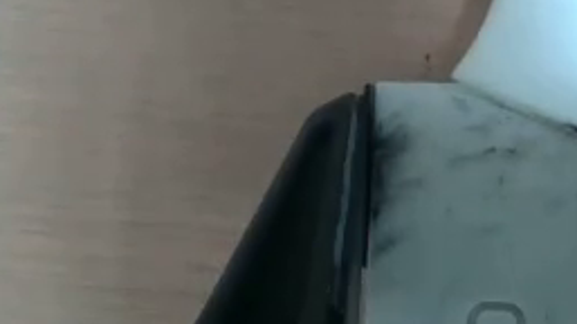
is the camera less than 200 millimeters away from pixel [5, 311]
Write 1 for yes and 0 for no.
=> 1
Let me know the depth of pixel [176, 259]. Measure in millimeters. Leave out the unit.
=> 160
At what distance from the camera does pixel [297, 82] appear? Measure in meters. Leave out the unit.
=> 0.160
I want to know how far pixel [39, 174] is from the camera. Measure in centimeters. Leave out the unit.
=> 16.8
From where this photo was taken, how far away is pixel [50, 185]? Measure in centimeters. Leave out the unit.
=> 16.7
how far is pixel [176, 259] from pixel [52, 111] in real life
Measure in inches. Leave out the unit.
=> 1.7
